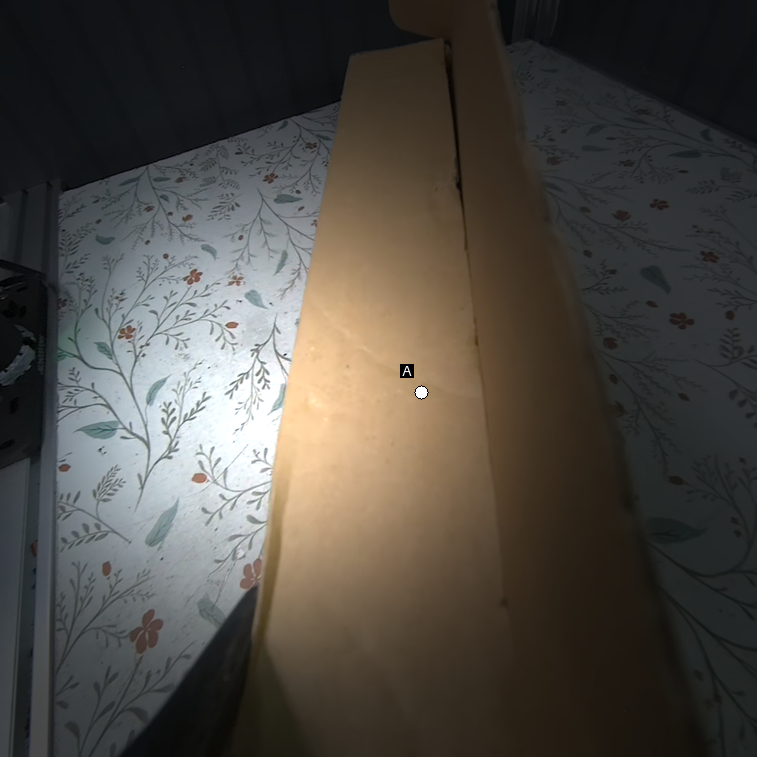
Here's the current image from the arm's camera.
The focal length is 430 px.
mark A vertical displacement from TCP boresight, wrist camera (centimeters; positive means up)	4
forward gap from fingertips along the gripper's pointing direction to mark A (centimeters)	3
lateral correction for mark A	right
